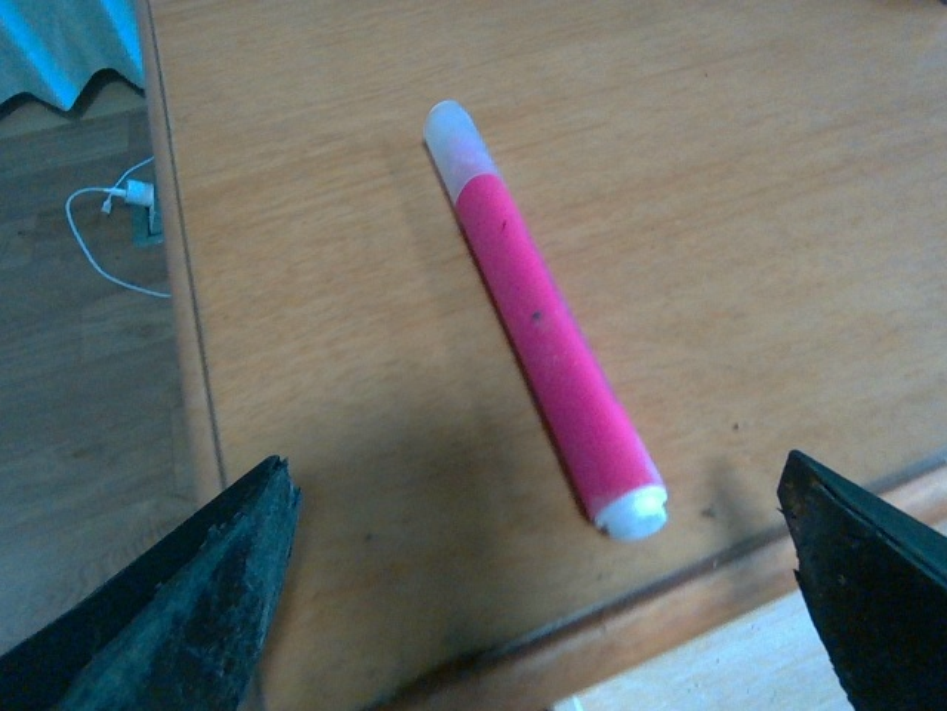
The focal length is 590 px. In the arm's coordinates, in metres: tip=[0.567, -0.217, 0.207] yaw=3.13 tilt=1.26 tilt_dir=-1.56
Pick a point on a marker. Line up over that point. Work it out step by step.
Marker: at (616, 480)
Spot straight below the gripper: (528, 531)
Gap right in the image ≈ 0.016 m
Gap up in the image ≈ 0.003 m
Image right, in the arm's axes = (cos(yaw), sin(yaw)) = (cos(3.13), sin(3.13)) = (-1.000, 0.012)
Image up, in the arm's axes = (-sin(yaw), cos(yaw)) = (-0.012, -1.000)
Move = gap right · image right + gap up · image up = 0.016 · (-1.000, 0.012) + 0.003 · (-0.012, -1.000) = (-0.016, -0.003) m
New position = tip + move = (0.567, -0.217) + (-0.016, -0.003) = (0.551, -0.220) m
Length of the move = √((-0.016)² + (-0.003)²) = 0.016 m
Lined up to begin with (within 0.02 m)? 0.016 < 0.02, so yes
